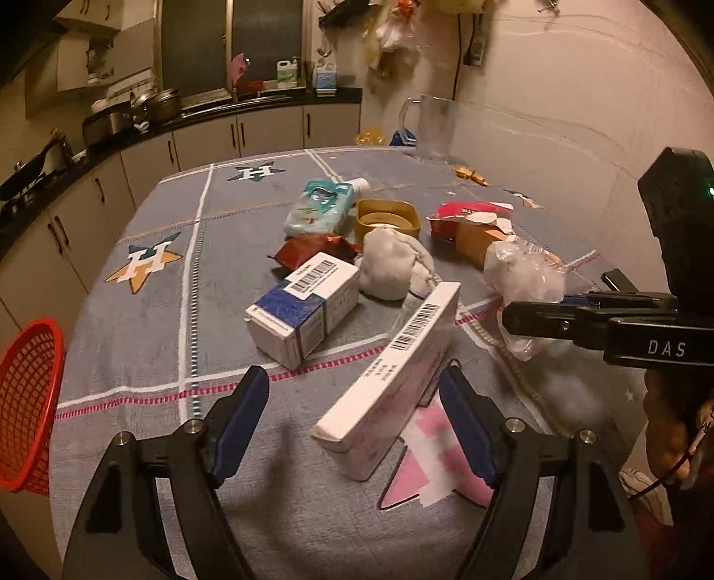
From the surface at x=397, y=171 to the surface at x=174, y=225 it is 37.3 centimetres.
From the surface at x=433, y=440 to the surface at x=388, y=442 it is 2.8 centimetres.
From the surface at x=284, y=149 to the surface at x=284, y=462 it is 158.0 centimetres.
